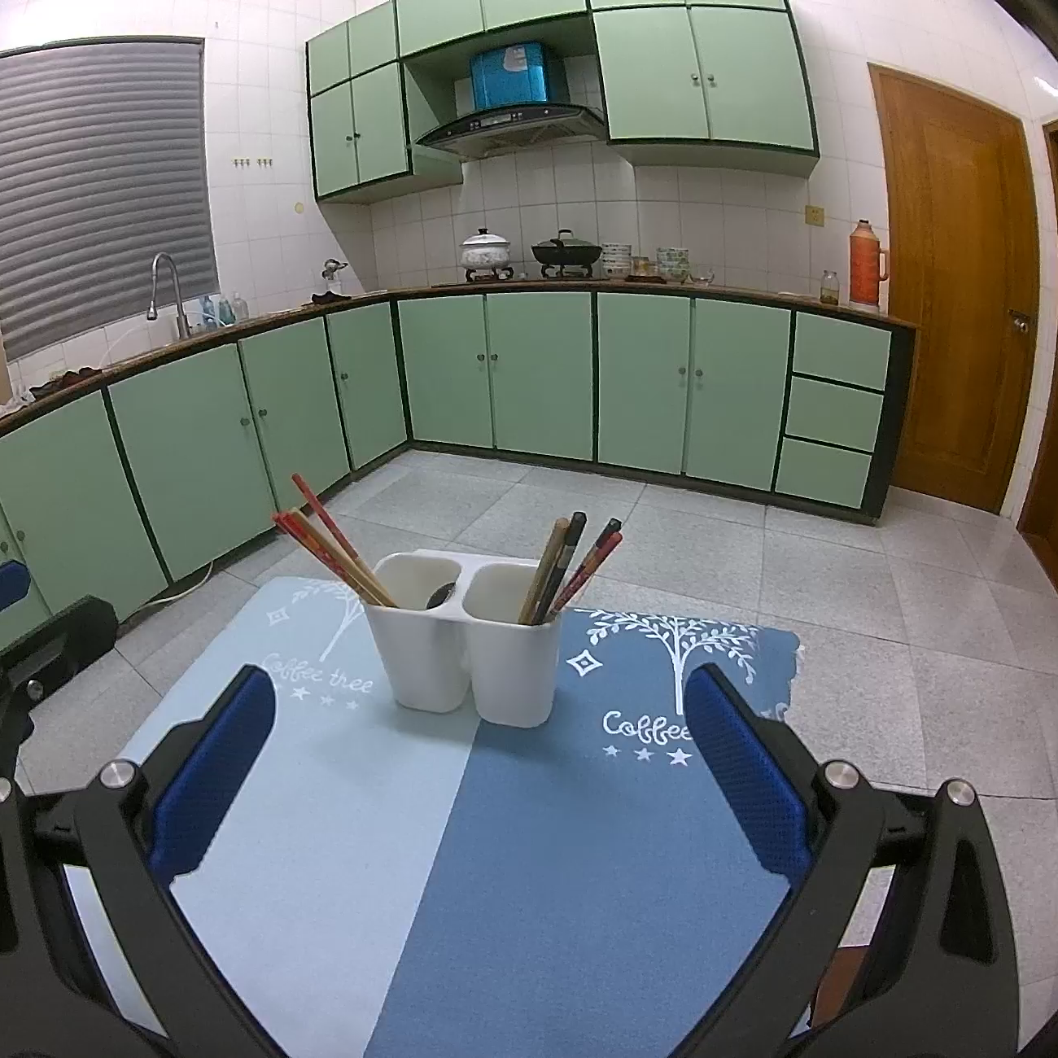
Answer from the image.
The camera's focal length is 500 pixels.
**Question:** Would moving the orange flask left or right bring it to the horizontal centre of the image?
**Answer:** Left

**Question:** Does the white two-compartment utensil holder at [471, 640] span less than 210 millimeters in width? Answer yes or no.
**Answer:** Yes

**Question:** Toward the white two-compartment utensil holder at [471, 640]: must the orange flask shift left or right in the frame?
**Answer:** Left

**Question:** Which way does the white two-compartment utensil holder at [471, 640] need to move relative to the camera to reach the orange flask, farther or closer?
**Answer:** Farther

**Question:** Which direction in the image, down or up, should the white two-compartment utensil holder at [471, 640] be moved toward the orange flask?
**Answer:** Up

